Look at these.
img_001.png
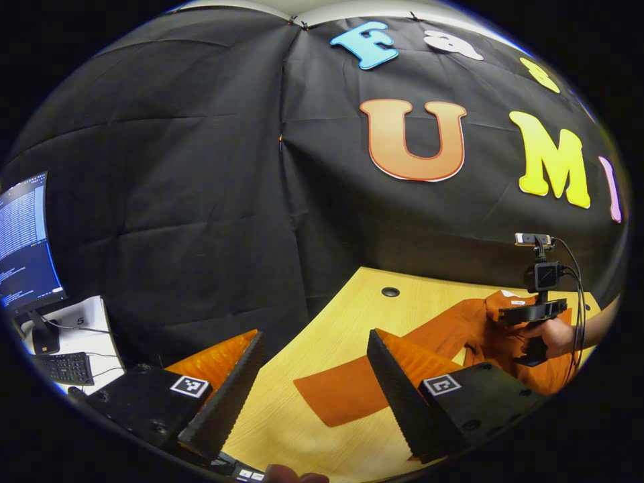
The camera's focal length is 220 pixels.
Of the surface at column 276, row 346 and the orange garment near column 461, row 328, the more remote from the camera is the surface at column 276, row 346.
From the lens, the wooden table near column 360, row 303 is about 50 cm away.
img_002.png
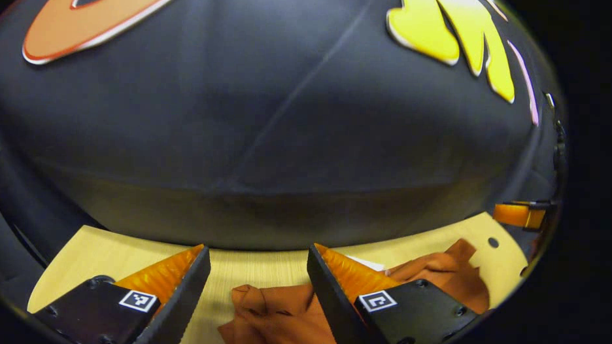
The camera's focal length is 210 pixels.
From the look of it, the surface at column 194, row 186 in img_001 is 49 cm from the camera.
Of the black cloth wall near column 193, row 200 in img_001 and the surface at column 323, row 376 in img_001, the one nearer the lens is the surface at column 323, row 376 in img_001.
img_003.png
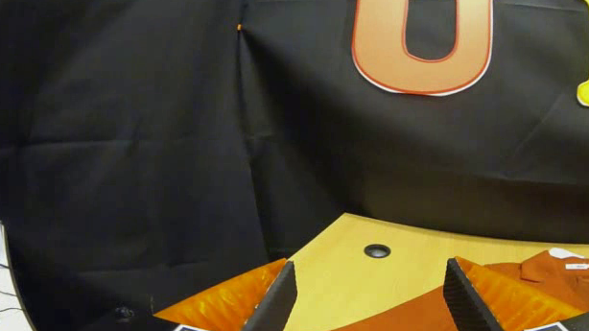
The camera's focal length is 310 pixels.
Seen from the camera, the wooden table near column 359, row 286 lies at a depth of 45 cm.
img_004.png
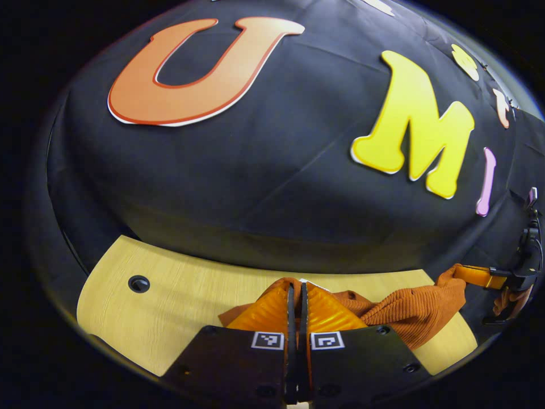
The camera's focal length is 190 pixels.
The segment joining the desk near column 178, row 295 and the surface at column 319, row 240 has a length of 33 cm.
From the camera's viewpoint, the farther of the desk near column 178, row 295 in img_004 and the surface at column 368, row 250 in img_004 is the surface at column 368, row 250 in img_004.
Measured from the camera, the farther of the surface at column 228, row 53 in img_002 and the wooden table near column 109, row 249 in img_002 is the wooden table near column 109, row 249 in img_002.
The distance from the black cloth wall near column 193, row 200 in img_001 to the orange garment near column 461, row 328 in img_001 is 74 cm.
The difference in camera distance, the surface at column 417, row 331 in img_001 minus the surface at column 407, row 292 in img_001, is -15 cm.
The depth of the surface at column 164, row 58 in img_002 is 12 cm.
